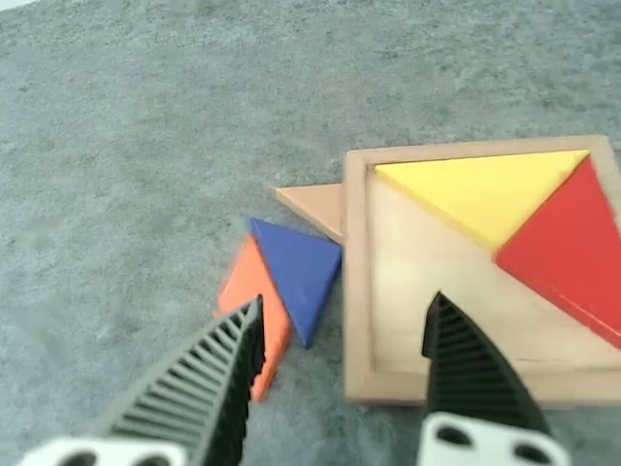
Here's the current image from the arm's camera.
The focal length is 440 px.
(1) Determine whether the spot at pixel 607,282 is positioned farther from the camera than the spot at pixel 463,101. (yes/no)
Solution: no
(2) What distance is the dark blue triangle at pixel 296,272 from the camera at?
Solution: 7.6 inches
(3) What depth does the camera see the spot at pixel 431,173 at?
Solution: 8.1 inches
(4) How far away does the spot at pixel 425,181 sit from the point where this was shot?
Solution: 8.0 inches
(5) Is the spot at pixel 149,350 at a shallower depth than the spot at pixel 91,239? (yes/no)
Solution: yes
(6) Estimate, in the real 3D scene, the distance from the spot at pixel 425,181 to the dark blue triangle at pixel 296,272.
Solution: 2.9 inches
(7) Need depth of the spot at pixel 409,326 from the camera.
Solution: 7.0 inches
